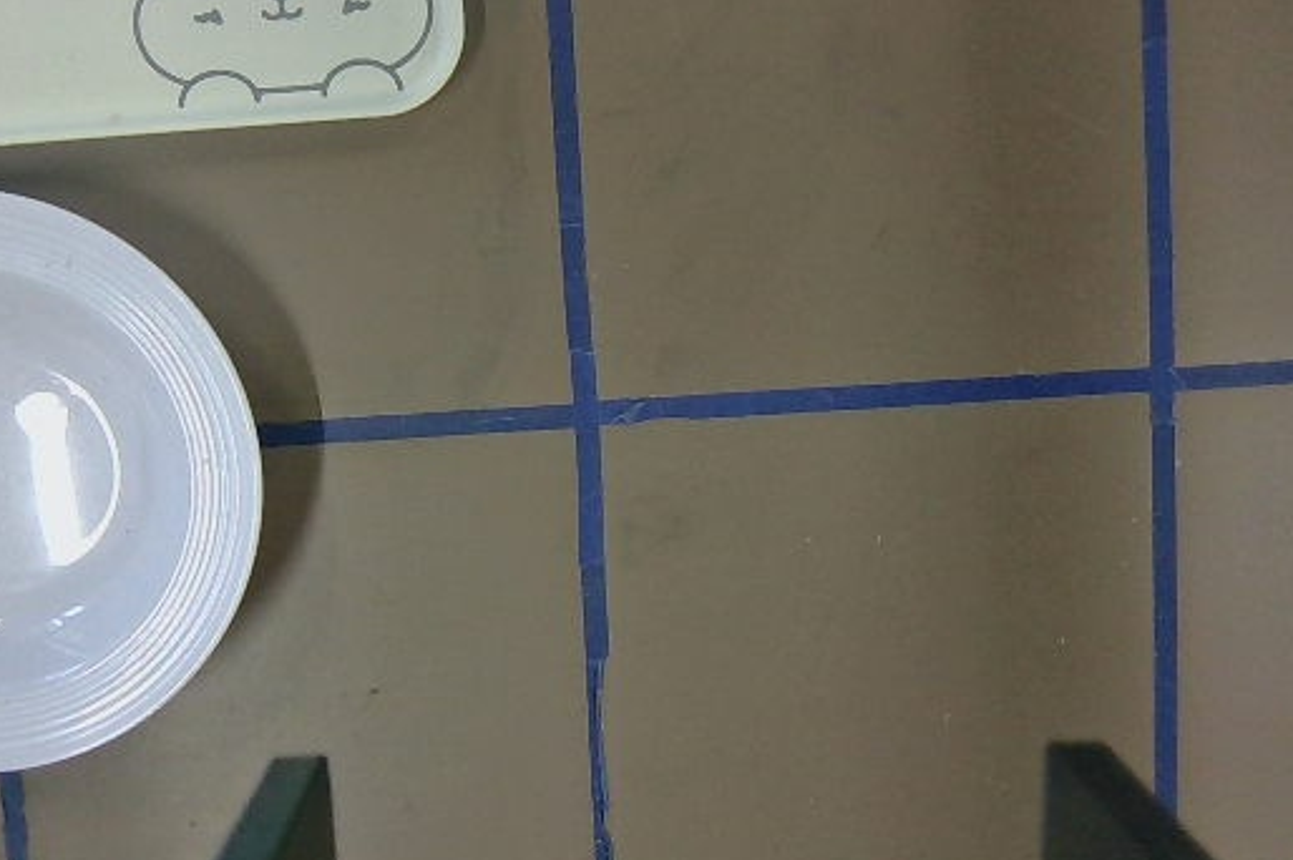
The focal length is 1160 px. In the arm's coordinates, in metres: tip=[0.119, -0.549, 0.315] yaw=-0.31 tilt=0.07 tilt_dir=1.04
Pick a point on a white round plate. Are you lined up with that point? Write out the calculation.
White round plate: at (21, 443)
Going straight down, the gripper lands at: (614, 479)
Gap right in the image: about -0.237 m
Gap up in the image: about 0.020 m
Image right, in the arm's axes = (cos(yaw), sin(yaw)) = (cos(-0.31), sin(-0.31)) = (0.952, -0.305)
Image up, in the arm's axes = (-sin(yaw), cos(yaw)) = (0.305, 0.952)
Move = gap right * image right + gap up * image up = -0.237 * (0.952, -0.305) + 0.020 * (0.305, 0.952) = (-0.220, 0.091) m
New position = tip + move = (0.119, -0.549) + (-0.220, 0.091) = (-0.101, -0.458) m
Length of the move = sqrt((-0.220)^2 + 0.091^2) = 0.238 m
Lined up (within 0.02 m)? 0.238 >= 0.02, so no
